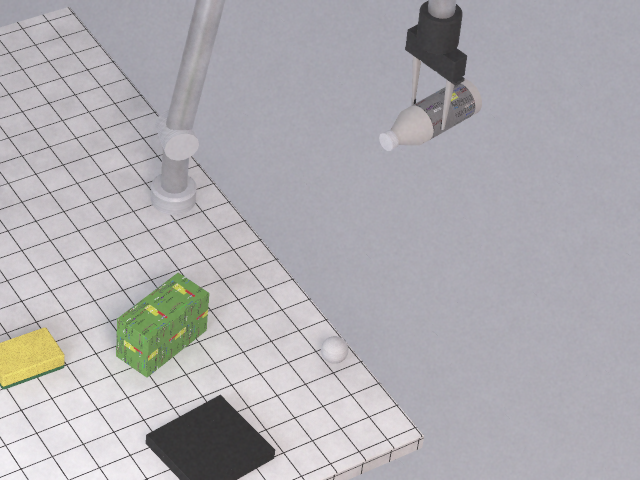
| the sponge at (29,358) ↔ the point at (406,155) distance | 1.89 metres |
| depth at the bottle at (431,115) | 3.34 metres |
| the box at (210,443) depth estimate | 2.96 metres |
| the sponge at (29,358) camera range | 3.03 metres |
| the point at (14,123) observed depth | 3.43 metres |
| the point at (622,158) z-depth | 4.85 metres |
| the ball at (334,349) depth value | 3.09 metres |
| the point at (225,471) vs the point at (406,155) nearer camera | the point at (225,471) |
